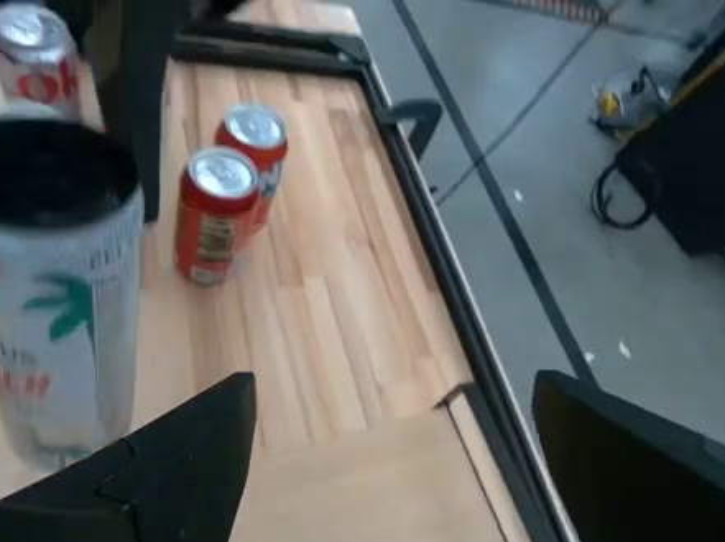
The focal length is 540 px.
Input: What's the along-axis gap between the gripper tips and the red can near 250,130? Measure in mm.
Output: Around 385 millimeters to go.
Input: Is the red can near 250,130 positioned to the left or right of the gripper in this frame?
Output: Should be left.
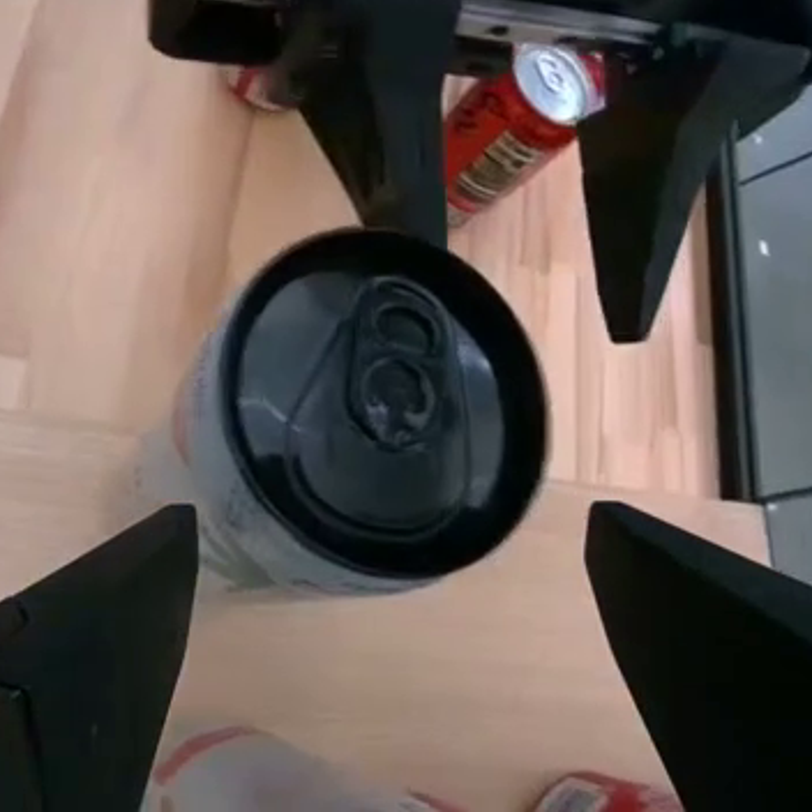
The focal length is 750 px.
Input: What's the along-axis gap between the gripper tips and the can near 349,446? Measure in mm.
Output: Around 24 millimeters to go.
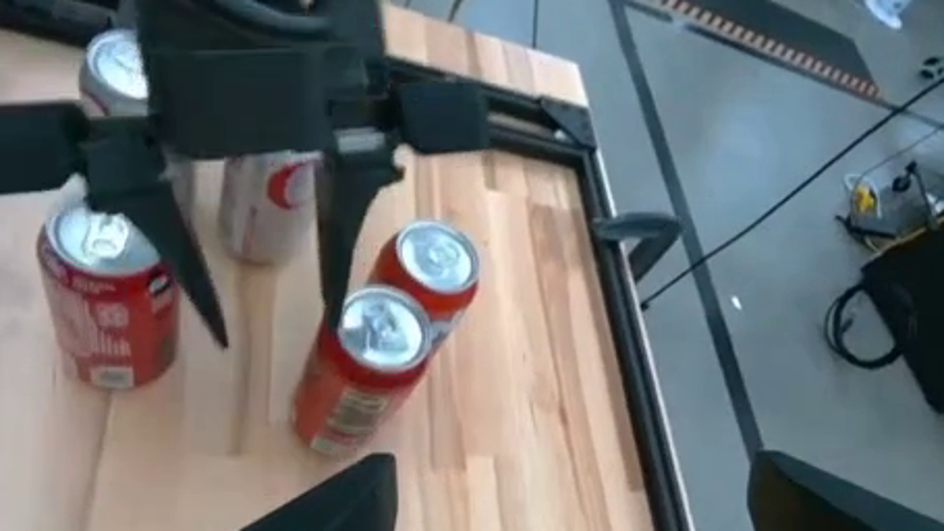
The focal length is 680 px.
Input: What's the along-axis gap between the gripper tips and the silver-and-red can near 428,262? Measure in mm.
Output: Around 307 millimeters to go.
